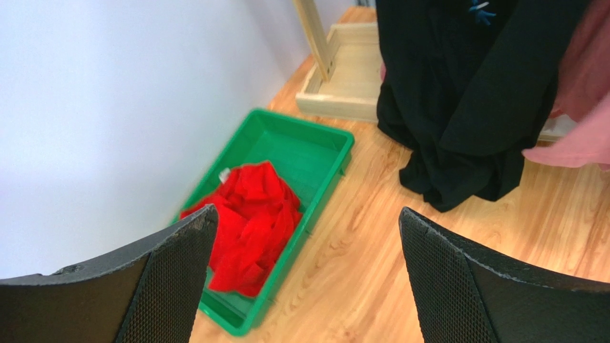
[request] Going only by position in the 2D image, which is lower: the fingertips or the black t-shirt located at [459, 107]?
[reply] The fingertips.
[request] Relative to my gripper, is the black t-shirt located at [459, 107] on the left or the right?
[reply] Right.
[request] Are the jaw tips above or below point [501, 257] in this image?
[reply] Above.
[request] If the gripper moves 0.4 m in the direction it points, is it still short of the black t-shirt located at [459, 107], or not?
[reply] No.
